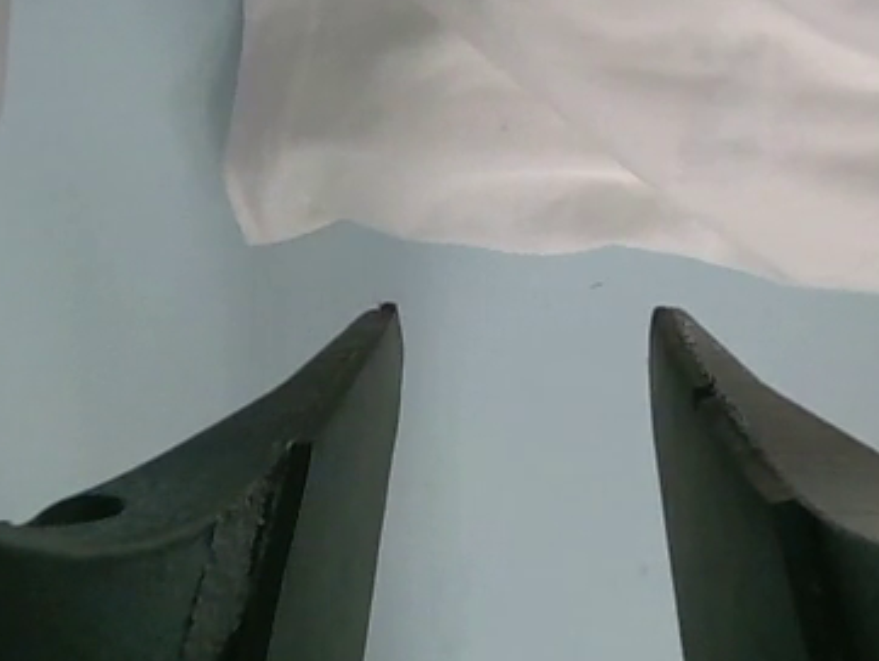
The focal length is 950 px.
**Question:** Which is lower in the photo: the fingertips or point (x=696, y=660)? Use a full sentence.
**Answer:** In the photo, point (x=696, y=660) appears lower than the fingertips.

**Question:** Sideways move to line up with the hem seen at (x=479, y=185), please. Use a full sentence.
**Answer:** Measured sideways from the fingers, the position of the hem seen at (x=479, y=185) is 12 millimetres left.

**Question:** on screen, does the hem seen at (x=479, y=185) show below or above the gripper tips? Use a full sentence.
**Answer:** In the photo, the hem seen at (x=479, y=185) is above the gripper tips.

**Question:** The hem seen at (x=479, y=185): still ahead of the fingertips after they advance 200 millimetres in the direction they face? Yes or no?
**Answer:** No

